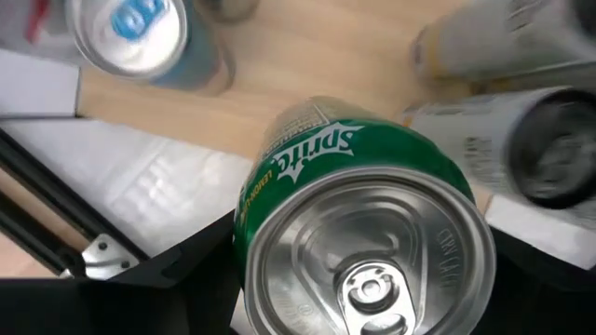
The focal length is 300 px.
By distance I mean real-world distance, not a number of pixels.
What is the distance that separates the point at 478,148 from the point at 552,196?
0.038m

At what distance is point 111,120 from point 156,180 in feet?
0.272

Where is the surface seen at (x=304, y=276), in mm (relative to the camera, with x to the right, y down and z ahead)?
(1, 23, 66)

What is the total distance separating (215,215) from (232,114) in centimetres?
12.4

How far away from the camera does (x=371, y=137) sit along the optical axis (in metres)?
0.065

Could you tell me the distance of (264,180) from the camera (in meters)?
0.070

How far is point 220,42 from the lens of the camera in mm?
261

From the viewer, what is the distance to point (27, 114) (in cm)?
30.5

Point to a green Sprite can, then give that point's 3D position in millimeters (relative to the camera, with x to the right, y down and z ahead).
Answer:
(362, 214), at (13, 9, 63)

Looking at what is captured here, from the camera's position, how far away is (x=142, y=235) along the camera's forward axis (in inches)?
13.23

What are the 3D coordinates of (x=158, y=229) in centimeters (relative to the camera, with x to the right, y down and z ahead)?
(-15.9, 6.6, 33.6)

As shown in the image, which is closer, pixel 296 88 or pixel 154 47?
pixel 154 47

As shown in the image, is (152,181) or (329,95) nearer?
(329,95)

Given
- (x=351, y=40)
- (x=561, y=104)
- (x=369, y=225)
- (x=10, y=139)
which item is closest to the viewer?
(x=369, y=225)

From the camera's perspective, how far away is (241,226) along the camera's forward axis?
0.073 m

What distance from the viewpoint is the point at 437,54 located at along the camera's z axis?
8.95 inches

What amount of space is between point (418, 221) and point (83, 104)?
301 mm

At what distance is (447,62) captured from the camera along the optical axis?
0.721 feet
